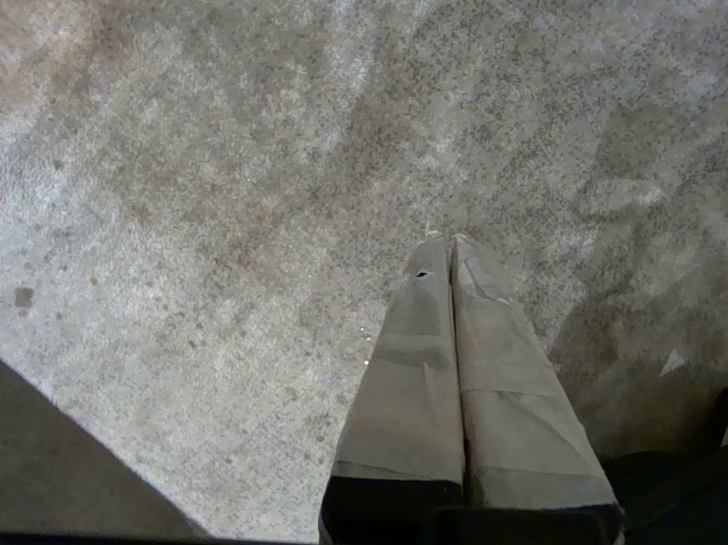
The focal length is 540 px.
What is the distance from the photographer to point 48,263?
1.725 feet

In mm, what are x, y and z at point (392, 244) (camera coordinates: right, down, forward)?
(27, -26, 493)

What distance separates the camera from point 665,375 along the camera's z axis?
0.50 metres

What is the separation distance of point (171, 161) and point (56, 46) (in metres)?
0.14

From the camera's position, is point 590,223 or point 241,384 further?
point 241,384

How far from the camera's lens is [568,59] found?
17.59 inches

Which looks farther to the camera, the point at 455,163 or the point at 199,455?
the point at 199,455

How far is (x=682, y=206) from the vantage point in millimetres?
463

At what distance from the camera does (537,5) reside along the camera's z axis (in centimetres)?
44.0

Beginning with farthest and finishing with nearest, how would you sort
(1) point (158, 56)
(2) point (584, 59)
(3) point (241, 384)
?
(3) point (241, 384) > (1) point (158, 56) > (2) point (584, 59)

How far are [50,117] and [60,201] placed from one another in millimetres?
74

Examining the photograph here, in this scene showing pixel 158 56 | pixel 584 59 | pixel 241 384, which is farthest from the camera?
pixel 241 384

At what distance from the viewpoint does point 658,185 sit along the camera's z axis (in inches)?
18.17

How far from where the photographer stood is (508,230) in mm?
482

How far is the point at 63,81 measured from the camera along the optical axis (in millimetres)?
487

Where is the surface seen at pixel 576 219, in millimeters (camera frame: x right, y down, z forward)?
(193, -48, 474)

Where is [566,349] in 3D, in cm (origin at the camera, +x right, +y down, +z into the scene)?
(19.3, 7.4, 50.1)

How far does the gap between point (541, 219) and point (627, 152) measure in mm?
94

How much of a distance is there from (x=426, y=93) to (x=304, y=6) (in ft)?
0.41

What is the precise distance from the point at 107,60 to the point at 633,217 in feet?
1.59

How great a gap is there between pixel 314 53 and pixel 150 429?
399 millimetres

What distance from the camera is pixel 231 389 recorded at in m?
0.54

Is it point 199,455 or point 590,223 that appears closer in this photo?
point 590,223
